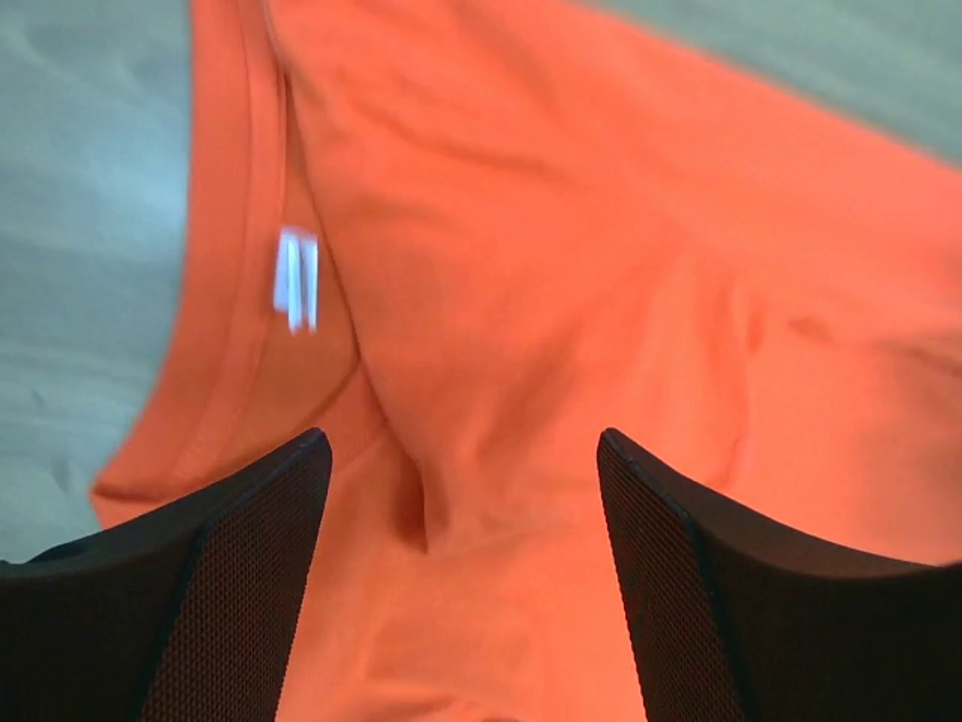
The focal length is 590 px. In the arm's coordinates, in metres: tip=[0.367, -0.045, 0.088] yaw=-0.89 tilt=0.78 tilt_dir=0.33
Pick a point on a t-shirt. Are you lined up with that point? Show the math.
T-shirt: pixel (586, 229)
Spot straight below the gripper: (413, 397)
Error right in the image ≈ 0.069 m
Error up in the image ≈ 0.058 m
Image right, in the arm's axes = (cos(yaw), sin(yaw)) = (cos(-0.89), sin(-0.89)) = (0.629, -0.777)
Image up, in the arm's axes = (-sin(yaw), cos(yaw)) = (0.777, 0.629)
Move = error right × image right + error up × image up = 0.069 × (0.629, -0.777) + 0.058 × (0.777, 0.629) = (0.088, -0.017) m
Goal = tip + move = (0.367, -0.045) + (0.088, -0.017) = (0.455, -0.062) m
Distance to move = √(0.088² + (-0.017)²) = 0.090 m
Lined up (within 0.02 m)? 0.090 ≥ 0.02, so no
